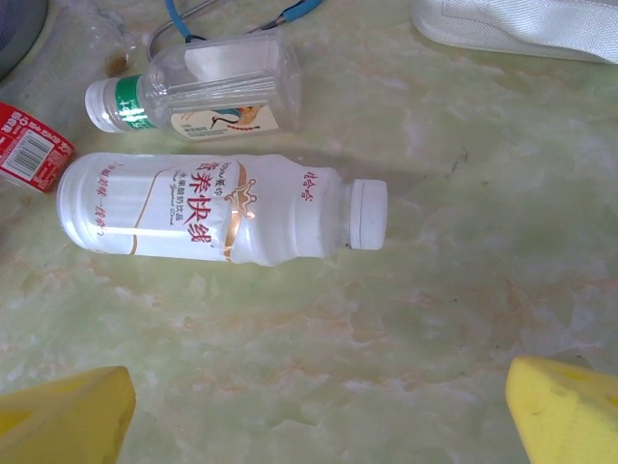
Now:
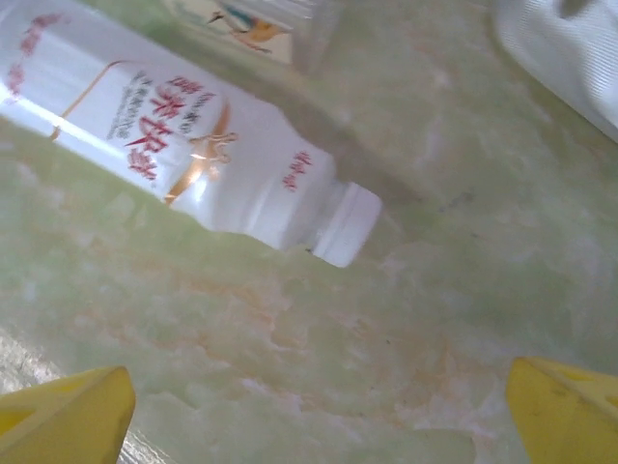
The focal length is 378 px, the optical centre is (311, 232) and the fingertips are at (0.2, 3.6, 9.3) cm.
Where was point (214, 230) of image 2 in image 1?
[270, 264]
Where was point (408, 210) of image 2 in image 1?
[419, 188]
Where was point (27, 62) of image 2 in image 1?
[104, 200]
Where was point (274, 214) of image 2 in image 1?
[306, 223]
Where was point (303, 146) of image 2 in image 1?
[307, 169]
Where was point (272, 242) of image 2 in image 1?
[317, 250]
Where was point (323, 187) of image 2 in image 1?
[334, 190]
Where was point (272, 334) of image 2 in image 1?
[353, 335]
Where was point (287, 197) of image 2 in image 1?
[309, 207]
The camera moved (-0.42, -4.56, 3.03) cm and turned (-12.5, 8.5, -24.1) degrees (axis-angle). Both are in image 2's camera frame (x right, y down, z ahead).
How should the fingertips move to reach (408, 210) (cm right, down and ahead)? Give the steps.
Match in image 1: (419, 188)
Lens distortion: small
Corrected for the turn = (419, 188) rotated by (12.5, -8.5, 24.1) degrees = (390, 144)
Parallax in y = 144 - 210 = -66 px
Pixels from centre = 144 - 232 = -88 px
Depth = (focal length * move down - pixels from centre * move ahead) / parallax = (378 * (-4.56) - (-88) * 3.03) / (-66) = (-1723.68 - (-266.64)) / (-66) = -1457.04 / (-66) = 22.1 cm
Right of the camera = (x - centre x) * depth / focal length = (408 - 311) * 22.1 / 378 = 5.7 cm
Down from the camera = (y - centre y) * depth / focal length = (210 - 232) * 22.1 / 378 = -1.3 cm
Offset = (right, down, depth) - fingertips = (5.7, -1.3, 22.1) - (0.2, 3.6, 9.3) = (5.5, -4.9, 12.8) cm
Between the fingers? no
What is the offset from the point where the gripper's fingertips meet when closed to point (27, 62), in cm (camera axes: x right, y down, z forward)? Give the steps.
Match in image 1: (104, 200)
Lens distortion: small
Corrected for the turn = (104, 200) rotated by (12.5, -8.5, 24.1) degrees = (63, -3)
Parallax in y = -3 - 62 = -65 px
Pixels from centre = -3 - 232 = -235 px
Depth = (focal length * move down - pixels from centre * move ahead) / parallax = (378 * (-4.56) - (-235) * 3.03) / (-65) = (-1723.68 - (-712.05)) / (-65) = -1011.63 / (-65) = 15.6 cm
Right of the camera ≈ -11.9 cm
Down from the camera ≈ -7.1 cm
Offset = (right, down, depth) - fingertips = (-11.9, -7.1, 15.6) - (0.2, 3.6, 9.3) = (-12.1, -10.7, 6.3) cm
Between the fingers? no
